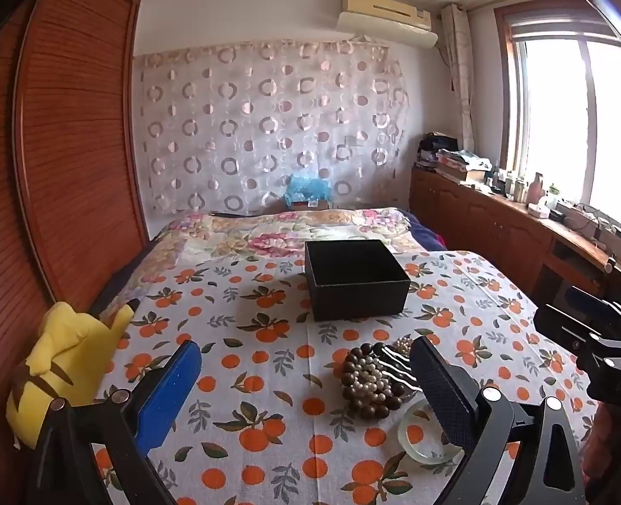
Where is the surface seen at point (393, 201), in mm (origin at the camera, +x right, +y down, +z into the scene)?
(775, -483, 2307)

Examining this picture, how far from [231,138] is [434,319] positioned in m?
2.02

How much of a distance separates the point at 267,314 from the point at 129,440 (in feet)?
0.99

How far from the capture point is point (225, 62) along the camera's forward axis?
1.58m

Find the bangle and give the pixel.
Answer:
[426, 436]

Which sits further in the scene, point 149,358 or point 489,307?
point 489,307

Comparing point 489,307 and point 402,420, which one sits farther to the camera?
point 489,307

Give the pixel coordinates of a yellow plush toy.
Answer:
(64,356)

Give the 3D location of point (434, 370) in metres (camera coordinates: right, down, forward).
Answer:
(0.048, 0.045, 0.084)

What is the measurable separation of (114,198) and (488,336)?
131.1cm

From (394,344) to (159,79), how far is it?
2392mm

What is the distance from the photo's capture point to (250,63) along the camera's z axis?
1.62 meters

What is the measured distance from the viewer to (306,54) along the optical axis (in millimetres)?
1657

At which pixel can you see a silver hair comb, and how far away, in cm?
(399,367), 24.6 cm

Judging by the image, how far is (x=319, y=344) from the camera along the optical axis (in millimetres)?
296

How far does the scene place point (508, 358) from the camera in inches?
9.85

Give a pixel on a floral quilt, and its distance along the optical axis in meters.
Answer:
[285,232], 1.350 meters

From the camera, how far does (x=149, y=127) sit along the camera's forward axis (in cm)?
168.0

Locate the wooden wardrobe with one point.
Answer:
[54, 150]

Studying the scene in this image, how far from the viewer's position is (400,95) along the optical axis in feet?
6.18

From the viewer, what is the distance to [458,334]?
30.1cm

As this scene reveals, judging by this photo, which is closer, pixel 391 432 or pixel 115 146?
pixel 391 432
